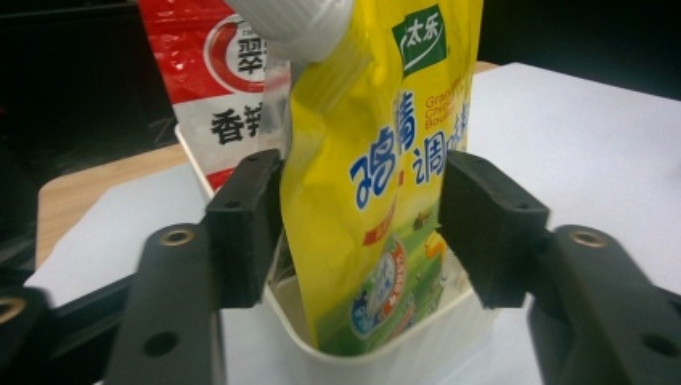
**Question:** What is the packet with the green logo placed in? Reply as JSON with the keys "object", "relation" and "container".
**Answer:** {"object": "yellow packet", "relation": "in", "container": "white container"}

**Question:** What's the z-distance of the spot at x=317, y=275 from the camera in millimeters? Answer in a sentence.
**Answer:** In camera coordinates, the spot at x=317, y=275 has a depth of 102 mm.

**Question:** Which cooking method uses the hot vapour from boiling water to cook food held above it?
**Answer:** That cooking method is called steaming.

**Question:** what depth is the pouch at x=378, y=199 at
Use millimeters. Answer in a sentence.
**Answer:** From the viewpoint of this photo, the pouch at x=378, y=199 is 120 mm away.

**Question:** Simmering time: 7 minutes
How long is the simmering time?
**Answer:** The simmering time is 7 minutes.

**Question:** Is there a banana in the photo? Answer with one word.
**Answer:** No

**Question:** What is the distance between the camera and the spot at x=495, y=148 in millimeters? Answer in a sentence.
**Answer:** Looking through the camera, the spot at x=495, y=148 is about 421 mm away.

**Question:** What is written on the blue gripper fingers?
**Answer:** The gripper fingers are black or dark grey rather than blue, and no writing can be seen on them.

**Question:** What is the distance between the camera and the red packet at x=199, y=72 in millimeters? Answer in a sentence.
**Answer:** The range from the camera to the red packet at x=199, y=72 is 261 mm.

